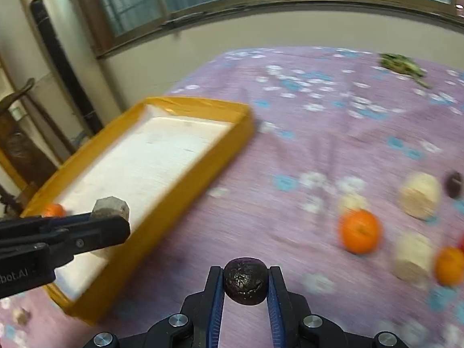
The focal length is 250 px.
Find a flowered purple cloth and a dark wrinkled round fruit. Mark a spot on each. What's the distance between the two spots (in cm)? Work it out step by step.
Flowered purple cloth: at (345, 134), depth ≈ 28.0 cm
Dark wrinkled round fruit: at (246, 281), depth ≈ 11.0 cm
Offset in the image plane ≈ 17.9 cm
Depth offset = 28.0 - 11.0 = 17.0 cm
Straight-line distance = √(offset in the image plane² + depth offset²) = √(17.9² + 17.0²) = 24.7 cm
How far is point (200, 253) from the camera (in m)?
0.220
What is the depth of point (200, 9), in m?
1.155
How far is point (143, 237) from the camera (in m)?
0.213
